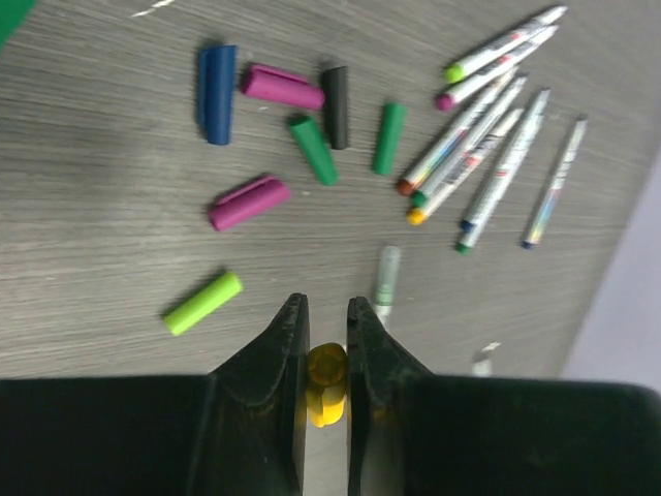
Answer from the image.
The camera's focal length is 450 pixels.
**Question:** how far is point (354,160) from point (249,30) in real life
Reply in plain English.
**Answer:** About 9.4 cm apart.

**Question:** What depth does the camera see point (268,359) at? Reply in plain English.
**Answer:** That's 9.0 cm.

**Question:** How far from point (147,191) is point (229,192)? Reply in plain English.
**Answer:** 4.0 cm

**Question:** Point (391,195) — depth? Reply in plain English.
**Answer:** I'd estimate 29.5 cm.

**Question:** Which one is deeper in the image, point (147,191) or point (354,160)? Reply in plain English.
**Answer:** Point (354,160).

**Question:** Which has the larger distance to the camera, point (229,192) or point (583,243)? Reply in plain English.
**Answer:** Point (583,243) is further away.

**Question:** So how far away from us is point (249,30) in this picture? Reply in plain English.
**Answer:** Depth: 19.5 cm.

